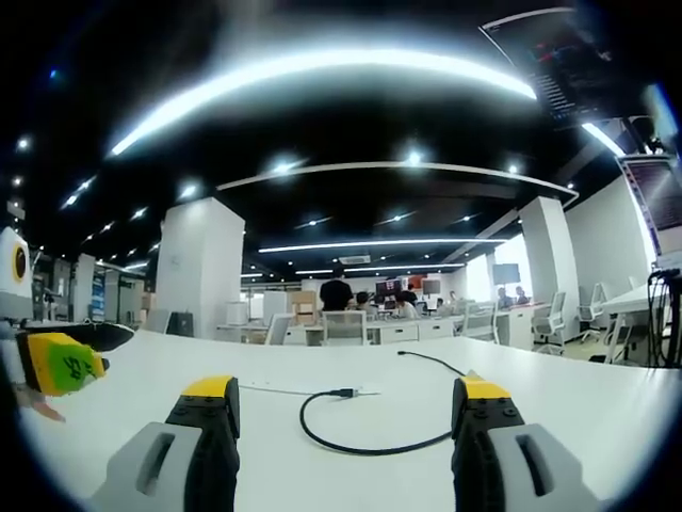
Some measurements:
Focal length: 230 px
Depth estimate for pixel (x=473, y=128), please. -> Roughly 7.0 feet.
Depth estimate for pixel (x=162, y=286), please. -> Roughly 8.1 feet.
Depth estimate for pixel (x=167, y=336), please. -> Roughly 3.4 feet.
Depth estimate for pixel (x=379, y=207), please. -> Roughly 14.0 feet.
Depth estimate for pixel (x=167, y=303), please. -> Roughly 7.9 feet.
